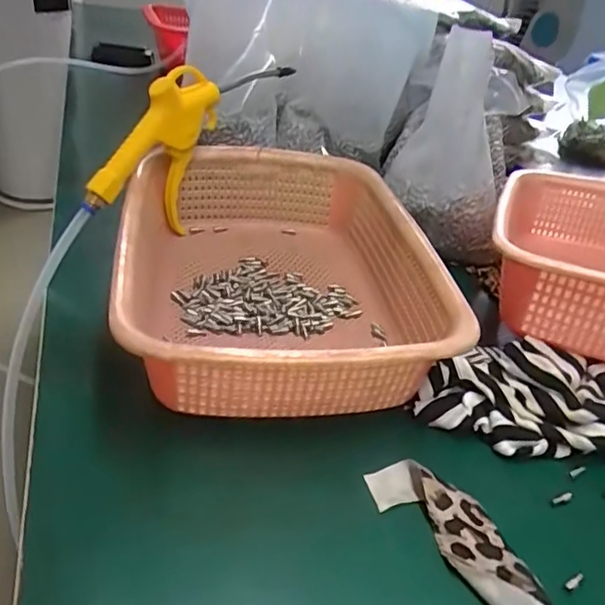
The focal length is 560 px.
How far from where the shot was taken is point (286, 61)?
57.3 centimetres

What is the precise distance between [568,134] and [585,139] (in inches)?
1.11

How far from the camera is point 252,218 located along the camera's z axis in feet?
1.80

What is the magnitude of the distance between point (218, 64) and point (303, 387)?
535 mm

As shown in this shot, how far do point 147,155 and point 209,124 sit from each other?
64 mm

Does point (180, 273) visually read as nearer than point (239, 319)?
No

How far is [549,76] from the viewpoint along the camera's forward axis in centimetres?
77.6

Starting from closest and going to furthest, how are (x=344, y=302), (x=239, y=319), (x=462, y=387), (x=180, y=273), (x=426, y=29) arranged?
(x=462, y=387)
(x=239, y=319)
(x=344, y=302)
(x=180, y=273)
(x=426, y=29)

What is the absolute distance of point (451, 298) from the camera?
36.2cm

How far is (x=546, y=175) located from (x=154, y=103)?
0.40 meters

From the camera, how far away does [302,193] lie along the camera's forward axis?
0.54 m

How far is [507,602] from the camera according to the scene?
26.5 cm

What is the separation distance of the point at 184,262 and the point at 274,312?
0.13 m

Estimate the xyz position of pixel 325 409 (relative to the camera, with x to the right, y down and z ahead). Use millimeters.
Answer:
(14, 65, 341)

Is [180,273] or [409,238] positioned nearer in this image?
[409,238]

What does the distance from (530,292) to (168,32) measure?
0.79m

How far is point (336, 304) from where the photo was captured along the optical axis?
1.498 feet

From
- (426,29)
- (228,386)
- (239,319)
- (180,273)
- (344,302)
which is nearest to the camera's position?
(228,386)

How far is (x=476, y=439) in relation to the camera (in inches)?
14.29

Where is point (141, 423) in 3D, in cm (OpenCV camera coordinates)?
(-11.5, 8.6, 40.1)

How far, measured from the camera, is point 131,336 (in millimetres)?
289

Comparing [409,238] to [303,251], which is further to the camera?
[303,251]

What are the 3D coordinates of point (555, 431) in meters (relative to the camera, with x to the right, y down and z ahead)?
(0.160, 0.082, 0.357)
